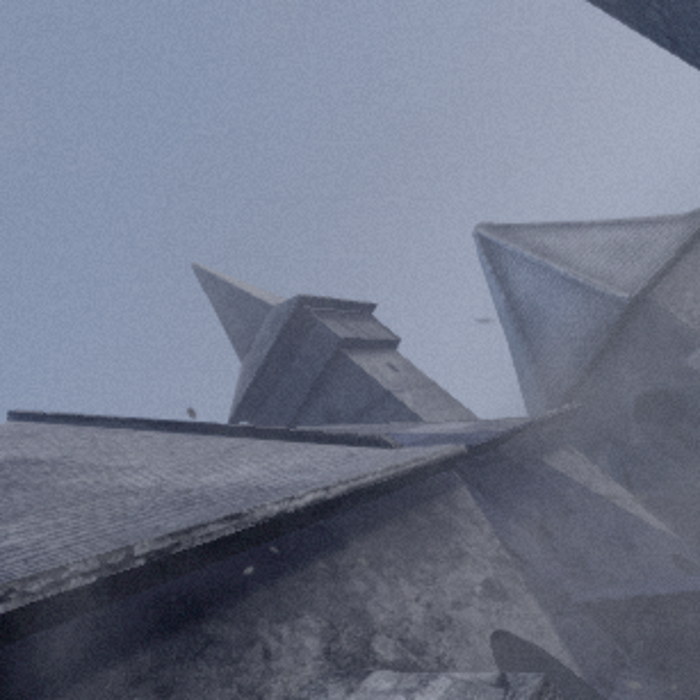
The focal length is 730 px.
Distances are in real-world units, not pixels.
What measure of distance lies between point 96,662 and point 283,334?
56.3 feet

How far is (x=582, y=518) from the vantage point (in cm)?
1084

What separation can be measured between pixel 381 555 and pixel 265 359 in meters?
15.0

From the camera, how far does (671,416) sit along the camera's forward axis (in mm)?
14058

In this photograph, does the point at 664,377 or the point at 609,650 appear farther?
the point at 664,377

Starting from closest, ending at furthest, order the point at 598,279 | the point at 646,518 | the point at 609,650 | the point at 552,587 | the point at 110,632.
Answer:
the point at 110,632 → the point at 609,650 → the point at 552,587 → the point at 646,518 → the point at 598,279

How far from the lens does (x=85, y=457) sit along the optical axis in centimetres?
881

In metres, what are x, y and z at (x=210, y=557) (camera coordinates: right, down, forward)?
(-0.96, 1.46, 4.97)

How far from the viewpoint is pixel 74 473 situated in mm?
7798

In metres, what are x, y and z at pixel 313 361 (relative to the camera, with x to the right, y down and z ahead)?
(-0.95, 0.47, 20.66)

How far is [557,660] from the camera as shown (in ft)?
20.6

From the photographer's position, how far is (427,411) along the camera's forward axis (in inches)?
793

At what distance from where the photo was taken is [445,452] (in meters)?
8.13

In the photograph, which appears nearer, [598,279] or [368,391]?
[598,279]

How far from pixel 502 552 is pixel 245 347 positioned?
1616 cm

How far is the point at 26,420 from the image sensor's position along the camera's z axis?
40.8 feet

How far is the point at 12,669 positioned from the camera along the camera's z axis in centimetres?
365

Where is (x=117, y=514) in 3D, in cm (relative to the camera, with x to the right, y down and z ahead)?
(-185, 135, 586)

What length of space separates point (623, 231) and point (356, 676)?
44.0 feet

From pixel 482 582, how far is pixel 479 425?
7247mm

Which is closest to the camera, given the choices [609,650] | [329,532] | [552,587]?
[329,532]

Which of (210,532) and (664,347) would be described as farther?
(664,347)

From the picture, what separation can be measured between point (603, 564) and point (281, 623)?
639 cm
